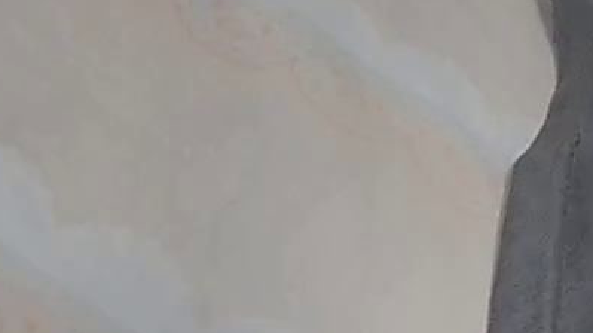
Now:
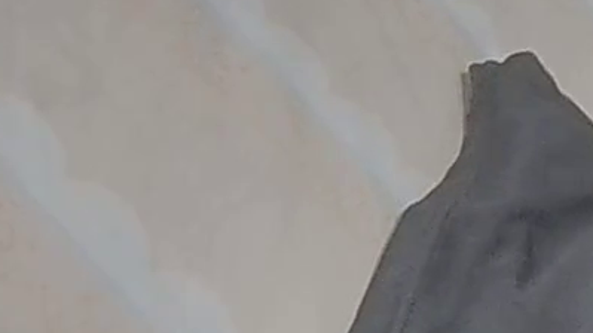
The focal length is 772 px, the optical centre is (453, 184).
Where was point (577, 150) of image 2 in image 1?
out of view
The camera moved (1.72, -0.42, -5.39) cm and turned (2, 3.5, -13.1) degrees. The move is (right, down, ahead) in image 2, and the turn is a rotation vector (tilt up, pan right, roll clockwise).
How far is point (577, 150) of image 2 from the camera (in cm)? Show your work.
Match in image 1: out of view, so can't triangulate
Depth by eye ≈ 25.9 cm
